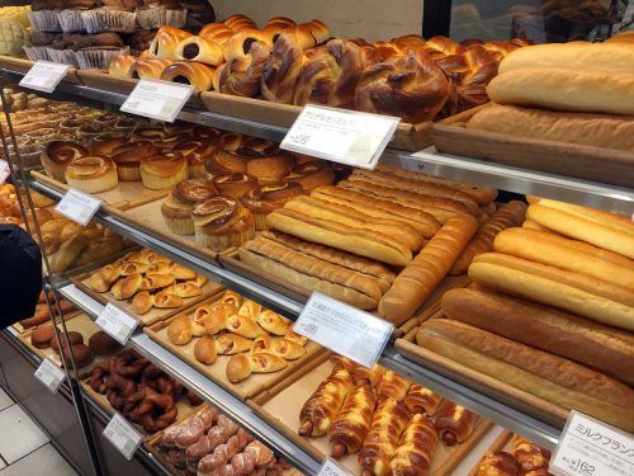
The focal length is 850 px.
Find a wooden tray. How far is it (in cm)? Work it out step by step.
Position in the image: (222, 361)
Edge pixels: (143, 330), (291, 373)
Span in the image = √((291 - 143)² + (373 - 330)²) = 154 px
Real span ≈ 24.0 cm
Depth = focal length · real span / span in the image = 850 · 24.0 / 154 = 132.5 cm
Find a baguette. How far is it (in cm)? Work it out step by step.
Position in the image: (340, 236)
Edge pixels: (266, 216), (411, 257)
Span in the image = √((411 - 266)² + (257 - 216)²) = 151 px
Real span ≈ 19.9 cm
Depth = focal length · real span / span in the image = 850 · 19.9 / 151 = 112.0 cm
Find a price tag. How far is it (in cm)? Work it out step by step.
Position in the image: (341, 135)
Edge pixels: (287, 133), (391, 137)
Span in the image = √((391 - 287)² + (137 - 133)²) = 104 px
Real span ≈ 11.7 cm
Depth = focal length · real span / span in the image = 850 · 11.7 / 104 = 95.6 cm
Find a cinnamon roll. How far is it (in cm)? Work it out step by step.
Position in the image: (222, 222)
Edge pixels: (192, 217), (254, 226)
Span in the image = √((254 - 192)² + (226 - 217)²) = 63 px
Real span ≈ 9.4 cm
Depth = focal length · real span / span in the image = 850 · 9.4 / 63 = 126.8 cm
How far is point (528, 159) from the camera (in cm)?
87.5
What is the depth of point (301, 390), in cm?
132.7
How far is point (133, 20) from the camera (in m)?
1.518
